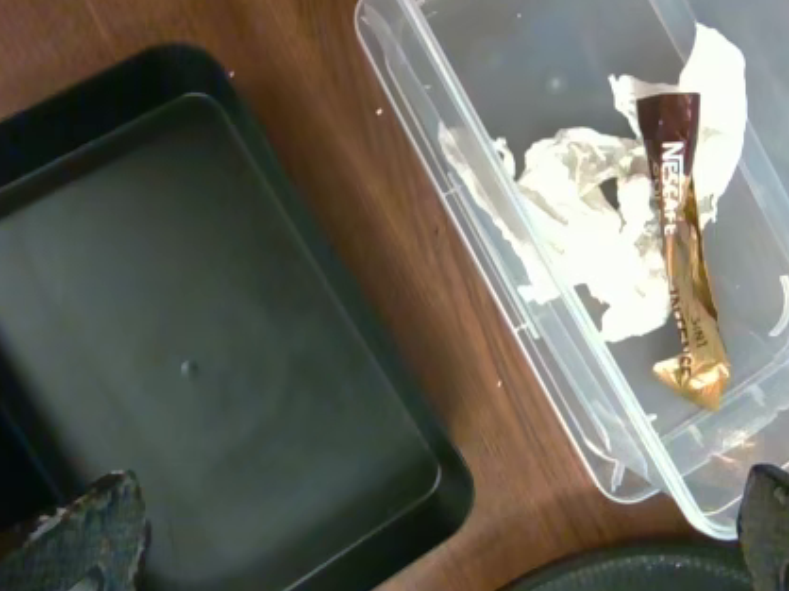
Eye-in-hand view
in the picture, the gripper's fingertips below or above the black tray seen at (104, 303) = Below
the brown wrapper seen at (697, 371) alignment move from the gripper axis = Right 13.7 cm / down 11.9 cm
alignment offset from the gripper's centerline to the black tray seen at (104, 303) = Left 17.4 cm / down 7.2 cm
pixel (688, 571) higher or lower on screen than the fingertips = Lower
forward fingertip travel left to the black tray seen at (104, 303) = 20.2 cm
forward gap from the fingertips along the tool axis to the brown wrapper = 21.2 cm
